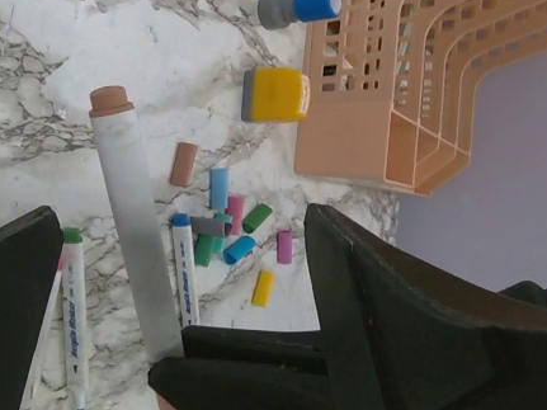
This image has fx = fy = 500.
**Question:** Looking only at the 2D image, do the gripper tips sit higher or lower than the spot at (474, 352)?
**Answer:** Higher.

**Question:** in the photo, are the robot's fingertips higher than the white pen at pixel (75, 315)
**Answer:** Yes.

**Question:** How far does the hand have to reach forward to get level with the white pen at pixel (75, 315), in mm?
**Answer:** ~28mm.

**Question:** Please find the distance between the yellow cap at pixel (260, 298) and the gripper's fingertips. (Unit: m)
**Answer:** ~0.307m.

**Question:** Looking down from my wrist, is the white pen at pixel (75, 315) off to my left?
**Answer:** Yes.

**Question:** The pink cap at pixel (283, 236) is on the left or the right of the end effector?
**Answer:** Right.

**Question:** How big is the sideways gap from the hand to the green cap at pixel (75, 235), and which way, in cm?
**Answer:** Left by 6.4cm.

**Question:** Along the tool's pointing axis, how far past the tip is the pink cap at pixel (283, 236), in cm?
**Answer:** ~15.4cm.

